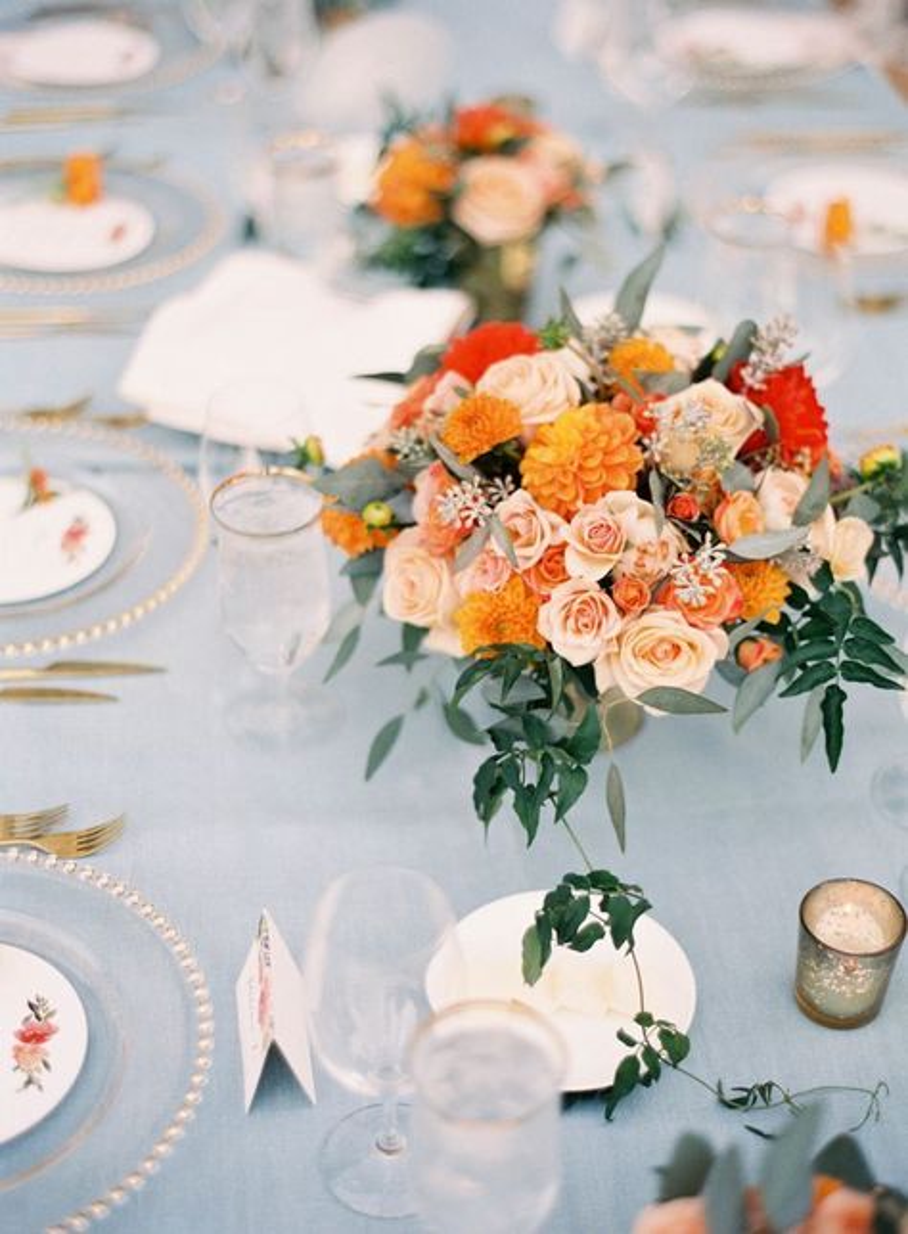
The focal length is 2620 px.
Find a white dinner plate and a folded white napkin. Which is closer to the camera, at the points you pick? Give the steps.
White dinner plate: at (569, 983), depth: about 148.0 cm
Folded white napkin: at (284, 347), depth: about 201.8 cm
Depths: 148.0 < 201.8
Answer: white dinner plate
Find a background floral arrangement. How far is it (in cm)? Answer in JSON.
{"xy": [474, 200], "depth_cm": 205.6}
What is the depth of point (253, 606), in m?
1.633
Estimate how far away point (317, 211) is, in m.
2.182
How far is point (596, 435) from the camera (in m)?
1.526
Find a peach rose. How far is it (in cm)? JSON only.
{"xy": [659, 654], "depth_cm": 150.7}
